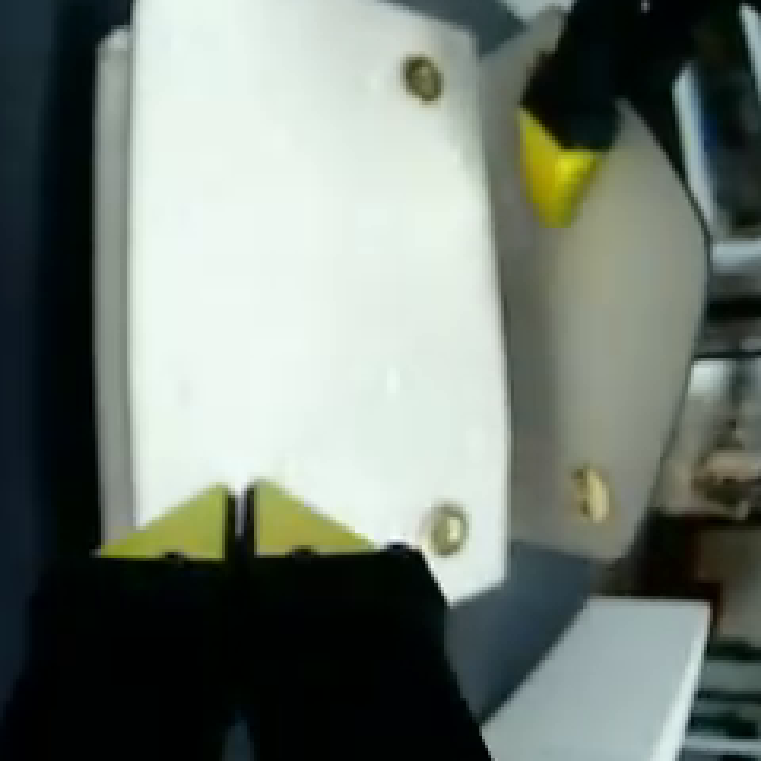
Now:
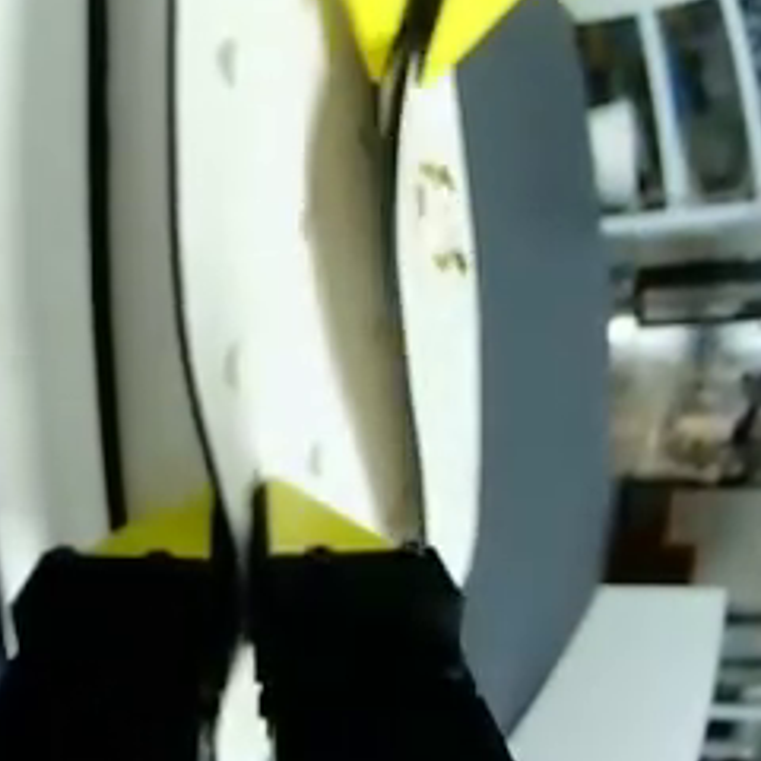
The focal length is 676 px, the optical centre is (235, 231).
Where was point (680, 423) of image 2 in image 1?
[712, 460]
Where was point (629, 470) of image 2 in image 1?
[659, 507]
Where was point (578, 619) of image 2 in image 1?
[566, 625]
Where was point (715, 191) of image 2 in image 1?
[744, 227]
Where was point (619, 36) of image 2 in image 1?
hidden
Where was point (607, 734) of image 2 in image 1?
[580, 724]
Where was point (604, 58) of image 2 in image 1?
hidden
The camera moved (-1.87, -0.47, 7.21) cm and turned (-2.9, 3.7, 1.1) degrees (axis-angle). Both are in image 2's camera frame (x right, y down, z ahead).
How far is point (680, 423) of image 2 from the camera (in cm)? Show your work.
Match in image 1: (712, 460)
Lens distortion: too large to triangulate
Estimated depth: about 333.5 cm
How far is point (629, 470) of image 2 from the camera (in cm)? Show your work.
Match in image 1: (659, 507)
Lens distortion: too large to triangulate
Estimated depth: about 362.5 cm
